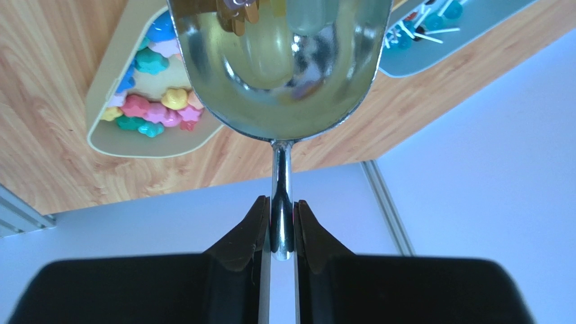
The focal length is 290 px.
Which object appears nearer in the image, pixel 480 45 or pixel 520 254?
pixel 480 45

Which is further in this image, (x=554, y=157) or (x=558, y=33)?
(x=554, y=157)

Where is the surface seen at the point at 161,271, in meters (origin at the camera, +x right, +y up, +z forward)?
(-0.014, -0.012, 0.033)

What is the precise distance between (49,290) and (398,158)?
77.6cm

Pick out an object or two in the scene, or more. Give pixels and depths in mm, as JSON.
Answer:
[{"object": "metal scoop", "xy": [281, 67], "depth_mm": 103}]

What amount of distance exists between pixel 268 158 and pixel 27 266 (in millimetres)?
441

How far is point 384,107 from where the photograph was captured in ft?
1.520

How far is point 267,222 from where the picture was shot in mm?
107

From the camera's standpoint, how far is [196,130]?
0.295 meters

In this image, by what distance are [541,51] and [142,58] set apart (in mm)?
564

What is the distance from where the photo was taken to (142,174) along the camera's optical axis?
0.425 metres

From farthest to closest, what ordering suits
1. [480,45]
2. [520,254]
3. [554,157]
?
1. [520,254]
2. [554,157]
3. [480,45]

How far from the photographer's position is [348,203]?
2.499 ft

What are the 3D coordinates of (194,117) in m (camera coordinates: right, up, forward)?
(-0.090, 0.044, 0.290)

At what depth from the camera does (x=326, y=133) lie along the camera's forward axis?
1.625 ft

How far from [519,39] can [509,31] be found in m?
0.044

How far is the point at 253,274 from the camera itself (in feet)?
0.223

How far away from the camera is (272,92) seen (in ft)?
0.352
